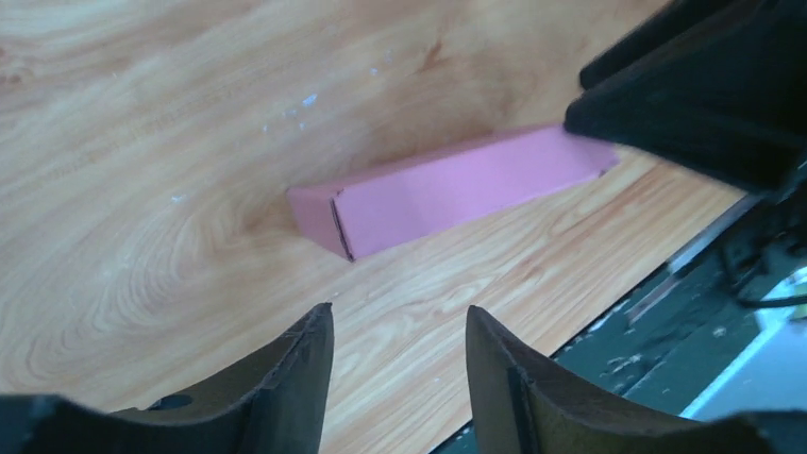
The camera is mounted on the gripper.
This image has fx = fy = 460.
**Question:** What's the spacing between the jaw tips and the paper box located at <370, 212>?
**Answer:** 0.038 metres

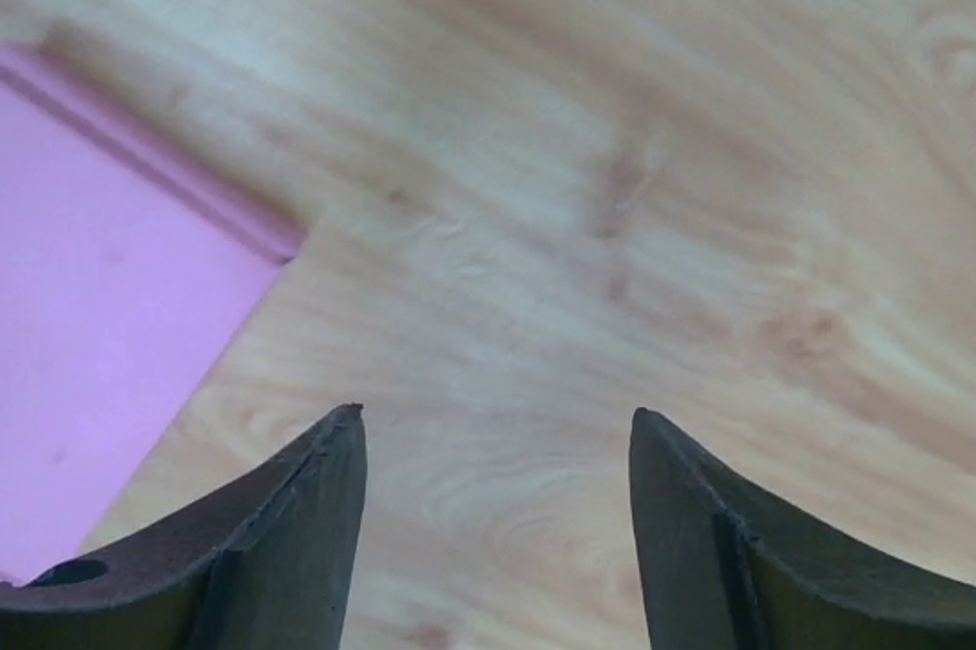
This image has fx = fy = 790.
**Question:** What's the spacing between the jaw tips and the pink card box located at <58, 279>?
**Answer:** 0.126 metres

